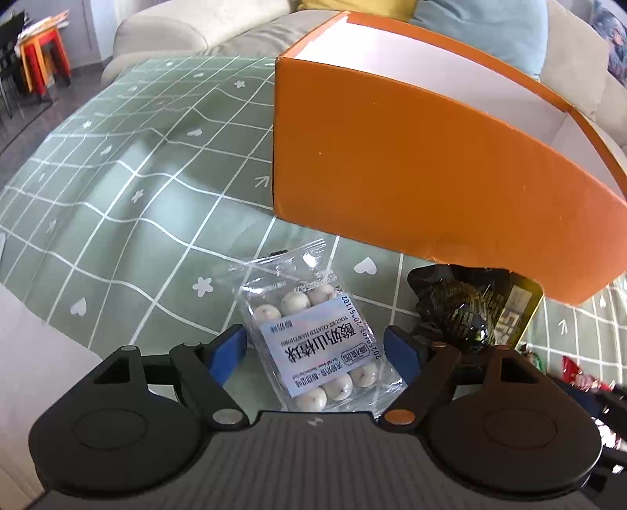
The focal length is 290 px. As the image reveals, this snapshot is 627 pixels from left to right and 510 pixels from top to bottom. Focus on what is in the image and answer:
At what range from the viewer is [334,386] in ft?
0.427

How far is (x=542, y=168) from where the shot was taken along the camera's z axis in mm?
110

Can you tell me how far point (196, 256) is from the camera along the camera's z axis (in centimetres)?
18.3

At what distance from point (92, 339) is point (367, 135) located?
202 mm

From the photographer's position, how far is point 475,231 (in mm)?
161

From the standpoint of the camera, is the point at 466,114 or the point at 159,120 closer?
the point at 466,114

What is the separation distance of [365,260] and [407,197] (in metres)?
0.055

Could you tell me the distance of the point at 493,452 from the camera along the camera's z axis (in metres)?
0.042

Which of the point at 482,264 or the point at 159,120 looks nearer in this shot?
the point at 482,264

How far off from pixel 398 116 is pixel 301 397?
136 millimetres

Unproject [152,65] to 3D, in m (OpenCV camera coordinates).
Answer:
(-0.283, -0.341, 0.364)

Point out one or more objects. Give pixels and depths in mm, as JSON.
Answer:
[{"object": "green checked tablecloth", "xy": [129, 188], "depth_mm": 206}]

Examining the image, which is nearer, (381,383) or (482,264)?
(381,383)

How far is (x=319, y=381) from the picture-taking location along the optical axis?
130 millimetres

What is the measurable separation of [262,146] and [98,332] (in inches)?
7.98

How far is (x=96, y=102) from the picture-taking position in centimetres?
29.6

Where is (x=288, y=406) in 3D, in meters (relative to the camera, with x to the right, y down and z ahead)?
(-0.012, 0.068, 0.126)

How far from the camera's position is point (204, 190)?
21.3 cm
